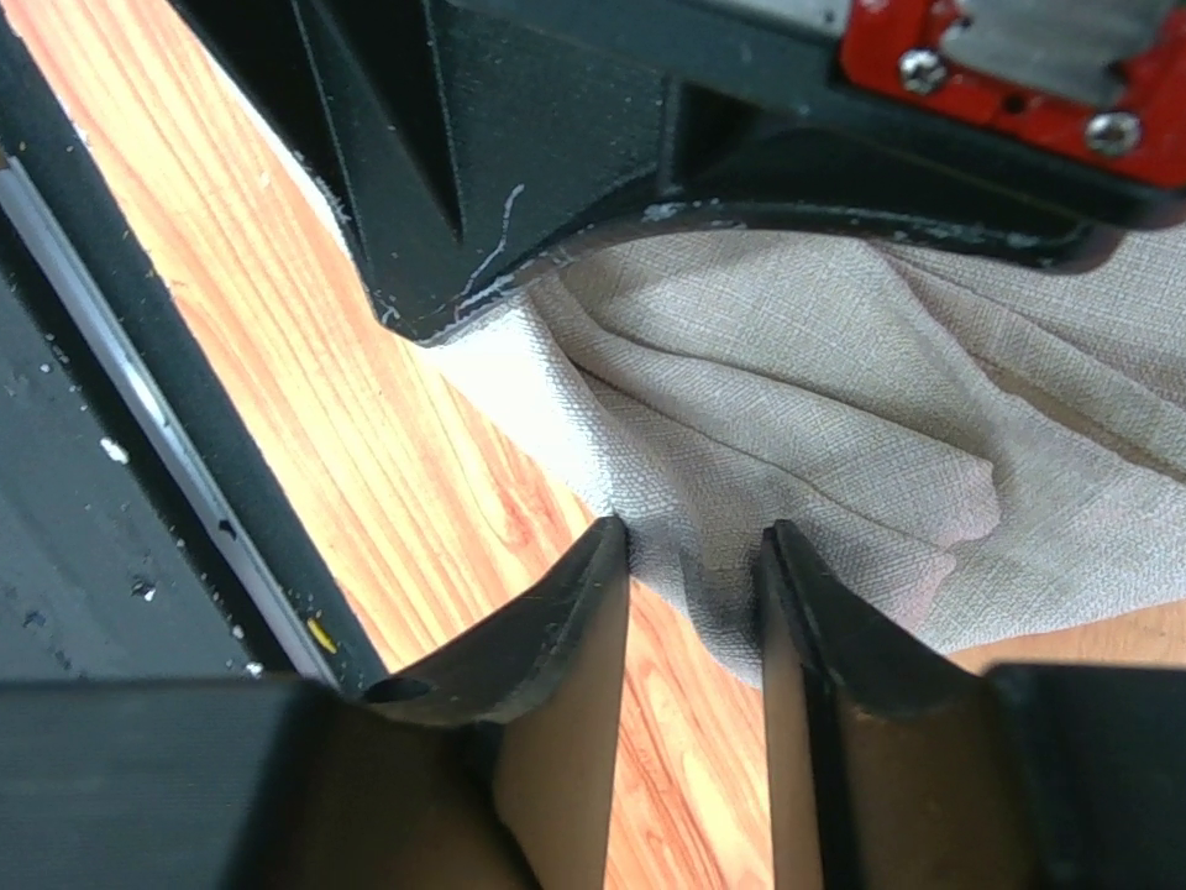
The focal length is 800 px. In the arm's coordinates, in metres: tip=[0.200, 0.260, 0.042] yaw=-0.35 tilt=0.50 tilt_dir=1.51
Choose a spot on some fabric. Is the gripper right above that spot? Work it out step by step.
Fabric: at (1060, 453)
Where the gripper would land: (687, 533)
Gap right in the image ≈ 0.069 m
Gap up in the image ≈ 0.012 m
Image right, in the arm's axes = (cos(yaw), sin(yaw)) = (cos(-0.35), sin(-0.35)) = (0.939, -0.343)
Image up, in the arm's axes = (-sin(yaw), cos(yaw)) = (0.343, 0.939)
Move = gap right * image right + gap up * image up = 0.069 * (0.939, -0.343) + 0.012 * (0.343, 0.939) = (0.069, -0.012) m
Target = tip + move = (0.200, 0.260) + (0.069, -0.012) = (0.269, 0.248) m
Distance to move = sqrt(0.069^2 + (-0.012)^2) = 0.070 m
Lined up (within 0.02 m)? 0.070 >= 0.02, so no
